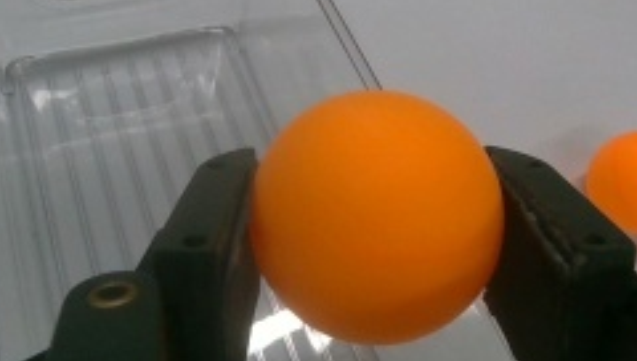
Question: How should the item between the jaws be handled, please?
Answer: Gently, without squeezing too hard.

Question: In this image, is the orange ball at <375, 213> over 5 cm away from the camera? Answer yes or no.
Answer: yes

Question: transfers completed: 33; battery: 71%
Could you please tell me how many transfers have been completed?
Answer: 33 transfers have been completed.

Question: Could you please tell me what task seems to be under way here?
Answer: The gripper seems to be picking up or moving balls, perhaps into or out of the clear container.

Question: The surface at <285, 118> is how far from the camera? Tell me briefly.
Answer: 23 cm, roughly.

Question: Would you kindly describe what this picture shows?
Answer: Dark gripper jaws are holding a round orange ball in front of a clear, ridged plastic container on a pale surface, with part of another orange ball at the right edge.

